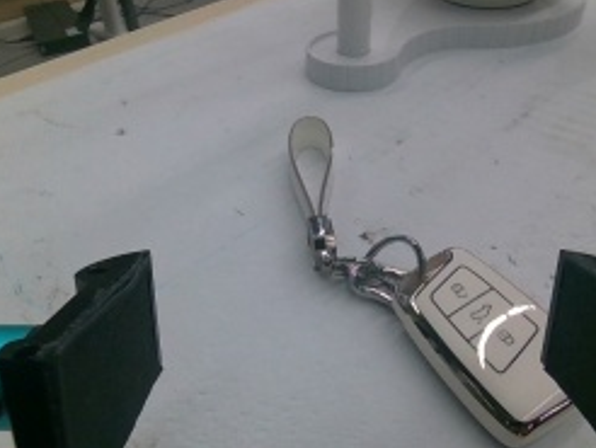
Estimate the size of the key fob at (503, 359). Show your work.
Physical size ≈ 6.4 cm
Opposite edges: (427, 264), (556, 425)
Apparent size = √((556 - 427)² + (425 - 264)²) = 206 px
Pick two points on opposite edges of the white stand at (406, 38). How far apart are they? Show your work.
Physical size ≈ 15.7 cm
Opposite edges: (313, 38), (546, 38)
Apparent size = 546 - 313 = 233 px
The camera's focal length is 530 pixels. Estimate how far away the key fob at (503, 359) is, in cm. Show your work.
Distance from the camera = focal length · physical size / apparent size = 530 · 6.4 / 206 = 16.5 cm
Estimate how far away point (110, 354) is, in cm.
8.2
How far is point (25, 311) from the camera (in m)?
0.191
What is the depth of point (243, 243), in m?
0.215
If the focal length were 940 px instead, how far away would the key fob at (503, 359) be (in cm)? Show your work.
Distance from the camera = focal length · physical size / apparent size = 940 · 6.4 / 206 = 29.2 cm
